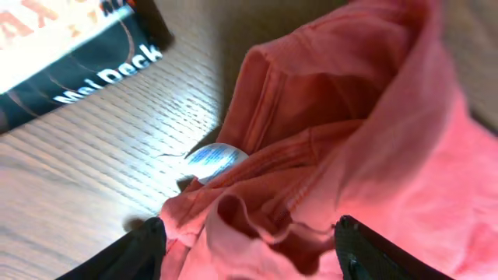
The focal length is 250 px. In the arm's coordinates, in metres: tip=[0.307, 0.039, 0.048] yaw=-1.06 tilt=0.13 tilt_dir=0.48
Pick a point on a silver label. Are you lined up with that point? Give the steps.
Silver label: at (212, 159)
Spot straight below the gripper: (248, 216)
Error right in the image ≈ -0.021 m
Error up in the image ≈ 0.005 m
Image right, in the arm's axes = (cos(yaw), sin(yaw)) = (cos(-1.06), sin(-1.06)) = (0.489, -0.872)
Image up, in the arm's axes = (-sin(yaw), cos(yaw)) = (0.872, 0.489)
Move = error right × image right + error up × image up = -0.021 × (0.489, -0.872) + 0.005 × (0.872, 0.489) = (-0.006, 0.021) m
Goal = tip + move = (0.307, 0.039) + (-0.006, 0.021) = (0.301, 0.060) m
Distance to move = √((-0.006)² + 0.021²) = 0.022 m
Lined up (within 0.02 m)? 0.022 ≥ 0.02, so no
